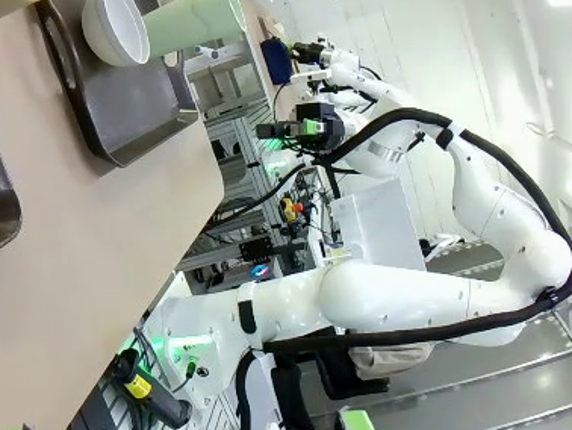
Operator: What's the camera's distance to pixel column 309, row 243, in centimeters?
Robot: Close to 255.7 cm.
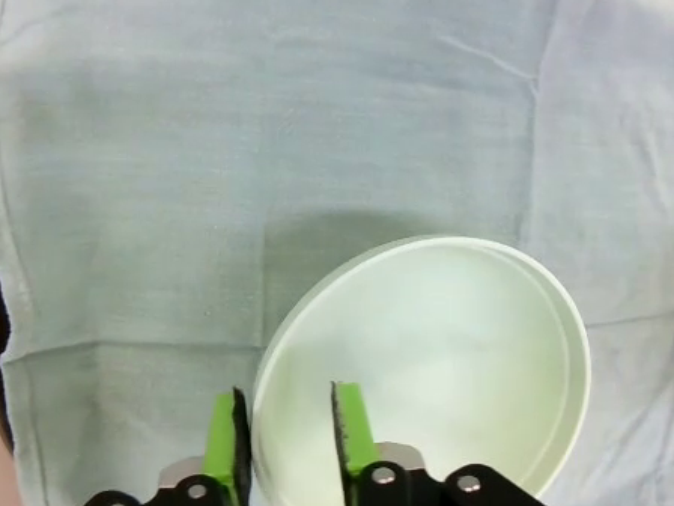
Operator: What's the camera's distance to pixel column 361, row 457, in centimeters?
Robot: Close to 11.3 cm.
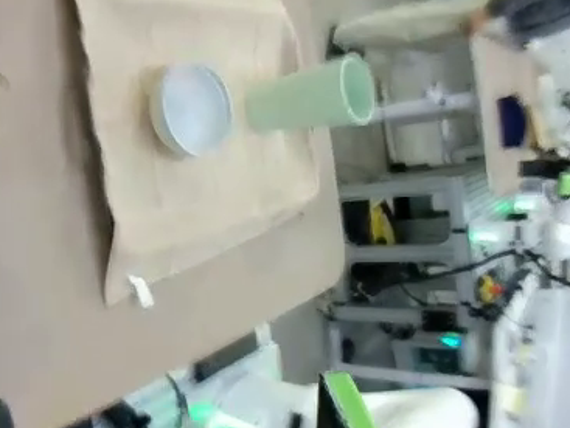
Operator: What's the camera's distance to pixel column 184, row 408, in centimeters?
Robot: Close to 85.1 cm.
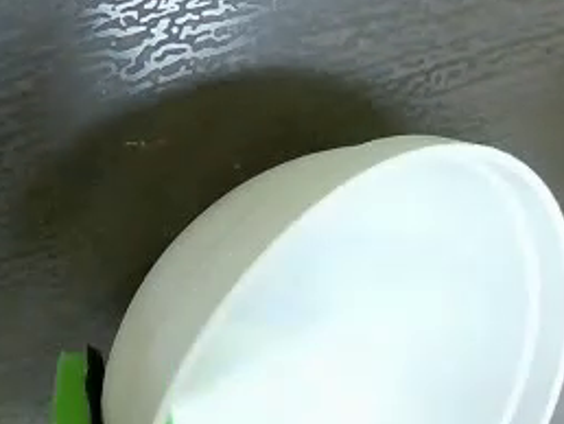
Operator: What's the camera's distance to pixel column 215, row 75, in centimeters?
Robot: Close to 16.8 cm.
